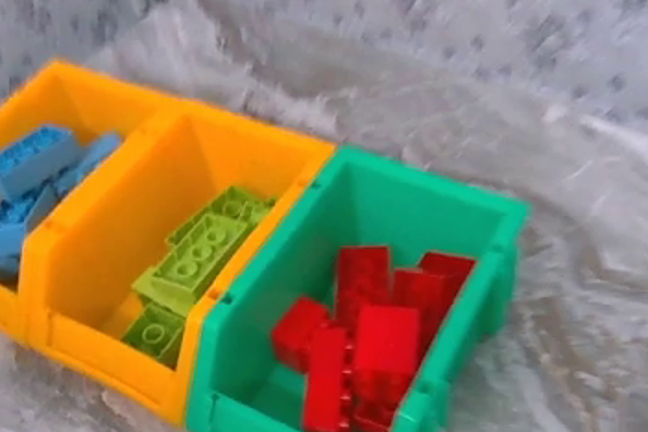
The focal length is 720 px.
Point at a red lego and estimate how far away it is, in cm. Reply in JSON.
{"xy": [292, 336], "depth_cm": 40.8}
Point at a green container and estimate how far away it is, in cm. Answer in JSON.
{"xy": [366, 198], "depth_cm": 43.5}
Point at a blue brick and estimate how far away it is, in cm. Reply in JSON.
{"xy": [24, 165], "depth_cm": 47.5}
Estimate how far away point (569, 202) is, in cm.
48.9
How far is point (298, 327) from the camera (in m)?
0.411
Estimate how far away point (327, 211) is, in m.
0.421
